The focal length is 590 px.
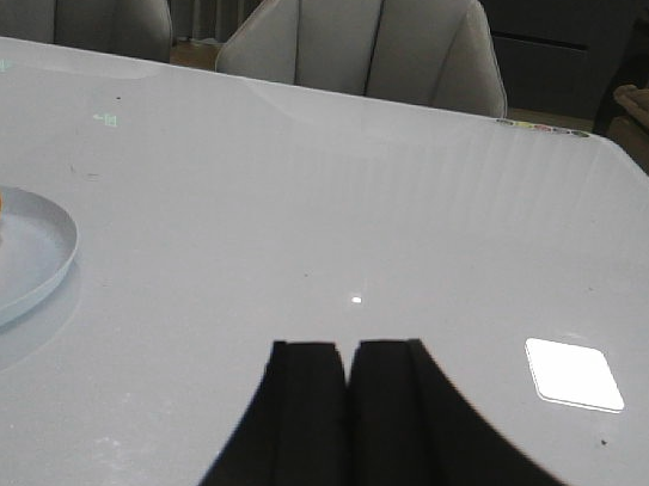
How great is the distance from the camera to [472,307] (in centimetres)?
44.3

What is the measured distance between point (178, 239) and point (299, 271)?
101 millimetres

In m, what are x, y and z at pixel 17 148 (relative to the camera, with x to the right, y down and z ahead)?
(-0.293, -0.090, 0.572)

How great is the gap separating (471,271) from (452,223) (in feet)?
0.266

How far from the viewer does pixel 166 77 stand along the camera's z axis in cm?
82.0

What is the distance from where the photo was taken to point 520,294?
1.536ft

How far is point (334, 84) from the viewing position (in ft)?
3.375

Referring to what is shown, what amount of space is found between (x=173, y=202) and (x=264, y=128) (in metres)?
0.219

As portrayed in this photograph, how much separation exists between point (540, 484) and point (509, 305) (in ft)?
1.294

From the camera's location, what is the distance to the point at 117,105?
70.1 centimetres

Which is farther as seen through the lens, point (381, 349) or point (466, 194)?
point (466, 194)

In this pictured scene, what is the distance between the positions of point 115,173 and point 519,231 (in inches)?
15.18

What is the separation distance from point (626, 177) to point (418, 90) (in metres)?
0.401

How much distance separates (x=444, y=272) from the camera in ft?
1.572

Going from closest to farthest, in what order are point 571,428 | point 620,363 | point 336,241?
point 571,428 → point 620,363 → point 336,241

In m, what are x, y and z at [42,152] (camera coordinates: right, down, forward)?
(-0.269, -0.087, 0.571)

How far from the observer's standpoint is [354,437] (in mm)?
91

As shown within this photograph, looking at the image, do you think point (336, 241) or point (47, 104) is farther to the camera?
point (47, 104)

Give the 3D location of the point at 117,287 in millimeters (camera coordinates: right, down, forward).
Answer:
(-142, 30, 410)

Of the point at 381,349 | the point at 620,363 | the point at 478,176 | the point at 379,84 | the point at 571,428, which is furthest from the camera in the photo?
the point at 379,84

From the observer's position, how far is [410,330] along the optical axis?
0.409 metres

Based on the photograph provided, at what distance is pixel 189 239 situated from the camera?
47.4 cm

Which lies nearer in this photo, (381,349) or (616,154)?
(381,349)
